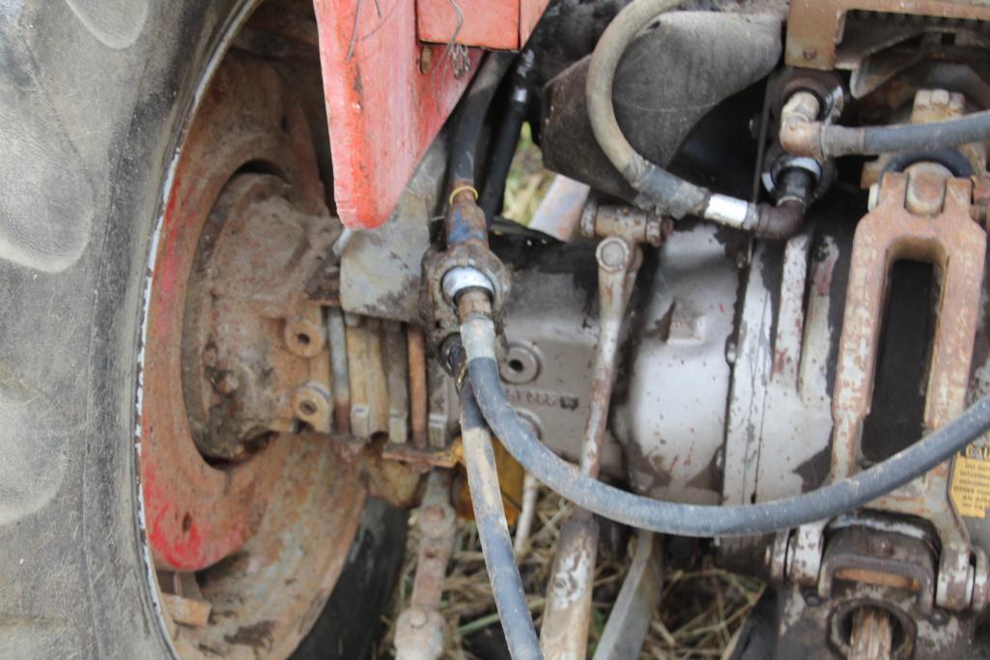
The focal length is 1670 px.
- Which sits further from the lens, the wheel rim at (276,484) or the spot at (800,272)?
- Looks like the wheel rim at (276,484).
- Okay, the spot at (439,9) versus the black hydraulic hose at (506,140): which one's closer to the camera?
- The spot at (439,9) is closest.
- Tell me the distance from the viewpoint to the spot at (138,217). (in m)
- Estimated at 1.19 m.
- Distance from camera to the spot at (920,559): does it exceed 2 m?
- no
